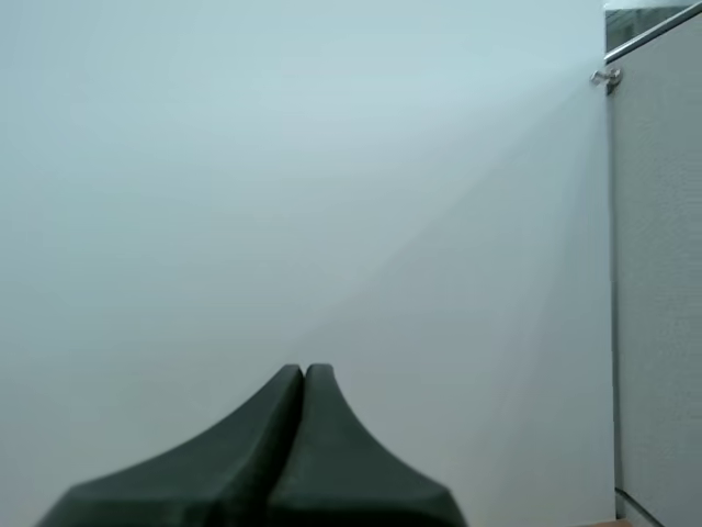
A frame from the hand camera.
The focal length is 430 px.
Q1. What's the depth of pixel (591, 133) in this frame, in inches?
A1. Roughly 19.7 inches from the viewpoint.

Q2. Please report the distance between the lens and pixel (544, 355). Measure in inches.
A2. Maybe 21.5 inches.

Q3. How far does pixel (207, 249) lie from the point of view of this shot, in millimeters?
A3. The depth is 495 millimeters.

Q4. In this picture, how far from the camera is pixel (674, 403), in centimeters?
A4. Roughly 47.6 centimeters.

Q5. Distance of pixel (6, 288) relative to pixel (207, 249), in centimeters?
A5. Close to 24.4 centimeters.

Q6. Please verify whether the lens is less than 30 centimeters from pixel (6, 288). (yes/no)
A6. no

